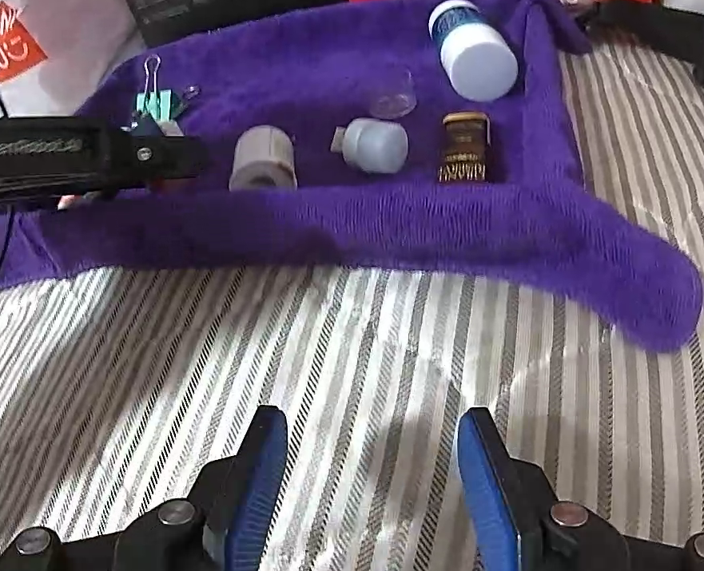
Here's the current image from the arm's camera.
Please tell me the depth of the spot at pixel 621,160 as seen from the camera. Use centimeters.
19.5 centimeters
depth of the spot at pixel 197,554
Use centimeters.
7.1 centimeters
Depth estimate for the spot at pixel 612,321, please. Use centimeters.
14.3 centimeters
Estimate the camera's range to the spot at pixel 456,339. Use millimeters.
158 millimeters
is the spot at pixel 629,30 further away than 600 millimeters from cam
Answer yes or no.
no
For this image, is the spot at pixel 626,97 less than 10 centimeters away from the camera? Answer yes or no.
no
